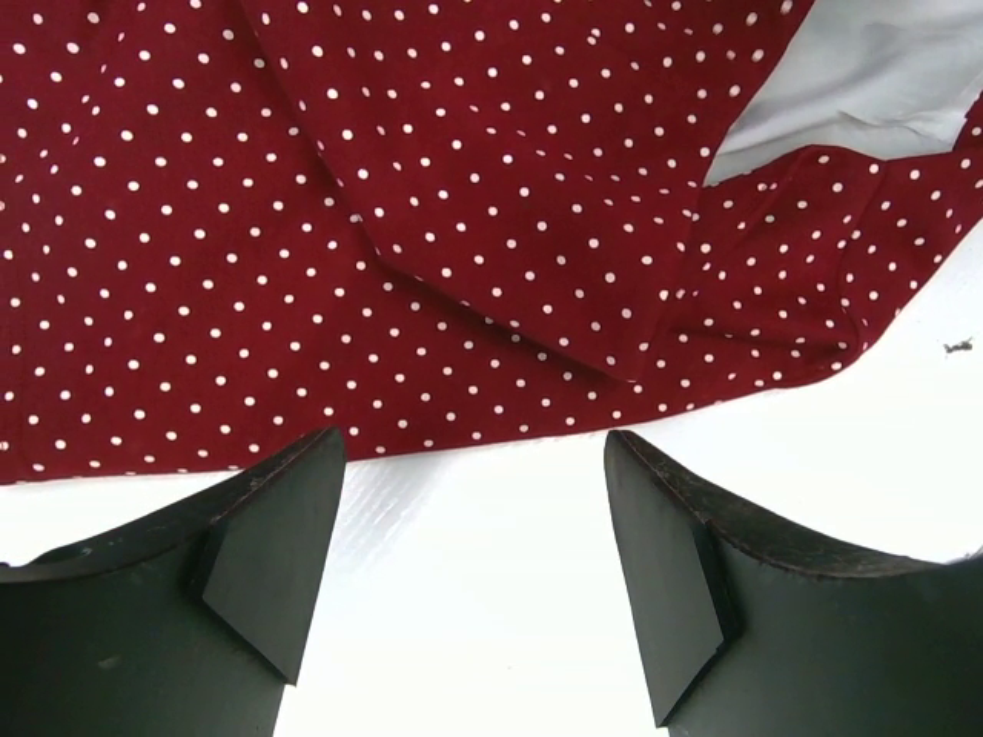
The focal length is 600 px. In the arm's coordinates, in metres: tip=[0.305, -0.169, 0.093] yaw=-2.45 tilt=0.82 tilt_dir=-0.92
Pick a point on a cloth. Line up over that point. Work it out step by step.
Cloth: pixel (421, 226)
Spot straight below the gripper: (470, 405)
Error right in the image: about -0.016 m
Error up in the image: about 0.062 m
Image right, in the arm's axes = (cos(yaw), sin(yaw)) = (cos(-2.45), sin(-2.45)) = (-0.770, -0.638)
Image up, in the arm's axes = (-sin(yaw), cos(yaw)) = (0.638, -0.770)
Move = error right * image right + error up * image up = -0.016 * (-0.770, -0.638) + 0.062 * (0.638, -0.770) = (0.052, -0.038) m
Goal = tip + move = (0.305, -0.169) + (0.052, -0.038) = (0.357, -0.207) m
Distance to move = sqrt(0.052^2 + (-0.038)^2) = 0.064 m
Lined up before the move (within 0.02 m)? 0.064 >= 0.02, so no
